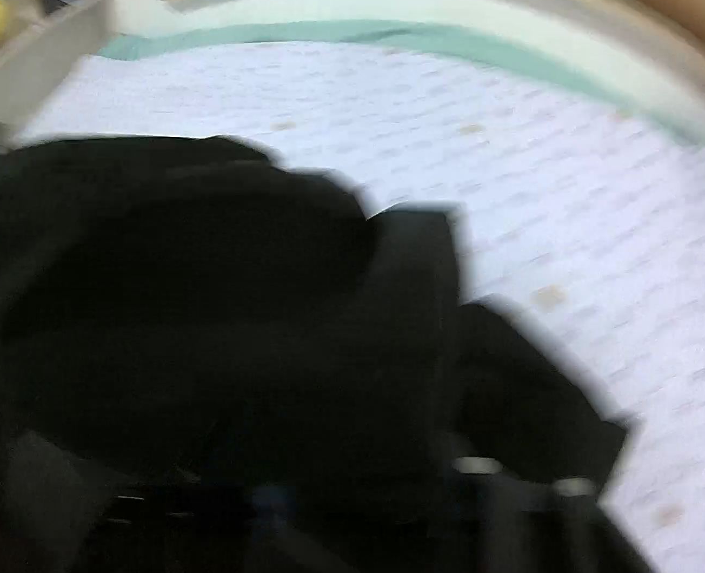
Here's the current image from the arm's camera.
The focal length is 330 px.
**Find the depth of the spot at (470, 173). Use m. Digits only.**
0.342

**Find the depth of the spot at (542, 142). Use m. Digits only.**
0.347

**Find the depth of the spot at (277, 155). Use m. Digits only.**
0.394

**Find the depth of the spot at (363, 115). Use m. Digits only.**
0.420

